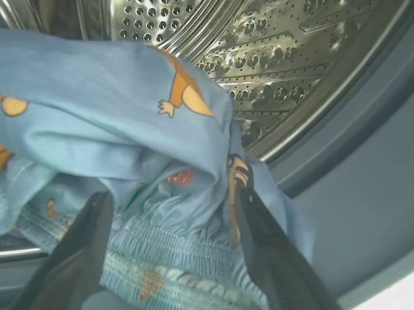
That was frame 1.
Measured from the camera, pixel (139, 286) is 13.7cm away.
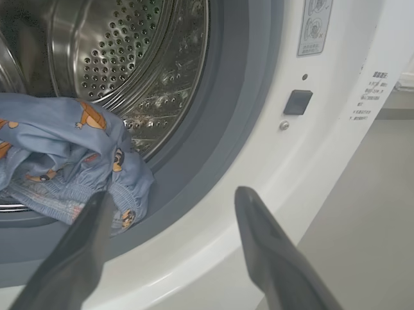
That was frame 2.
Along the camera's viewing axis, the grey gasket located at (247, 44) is 21.3cm out.
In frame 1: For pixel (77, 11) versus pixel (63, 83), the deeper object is pixel (77, 11).
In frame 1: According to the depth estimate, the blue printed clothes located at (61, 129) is 9.5cm from the camera.
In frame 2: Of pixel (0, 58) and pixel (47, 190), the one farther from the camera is pixel (0, 58).
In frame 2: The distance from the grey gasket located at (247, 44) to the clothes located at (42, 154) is 19.2cm.
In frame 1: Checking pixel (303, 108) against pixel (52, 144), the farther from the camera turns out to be pixel (303, 108).
